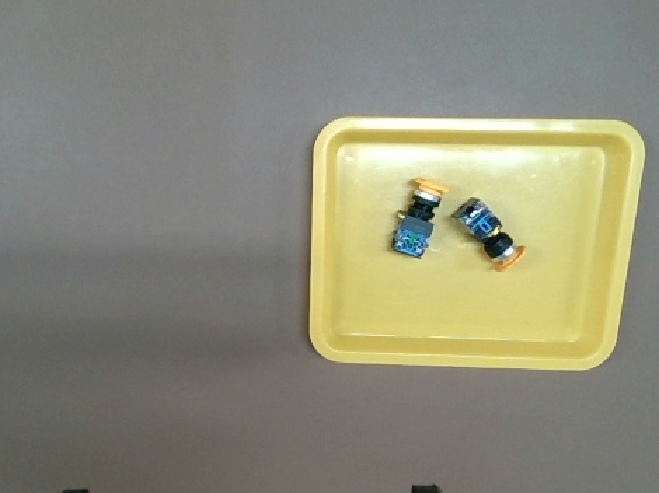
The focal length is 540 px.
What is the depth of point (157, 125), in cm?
59.0
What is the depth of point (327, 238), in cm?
59.1
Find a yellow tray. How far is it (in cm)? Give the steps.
Pixel: (560, 178)
Endpoints: (313, 237), (630, 246)
Size in pixels = sqrt((630 - 313)**2 + (246 - 237)**2) = 317 px
Physical size ~ 33.2 cm
Distance = focal length * physical size / size in pixels = 540 * 33.2 / 317 = 56.6 cm
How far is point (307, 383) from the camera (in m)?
0.65
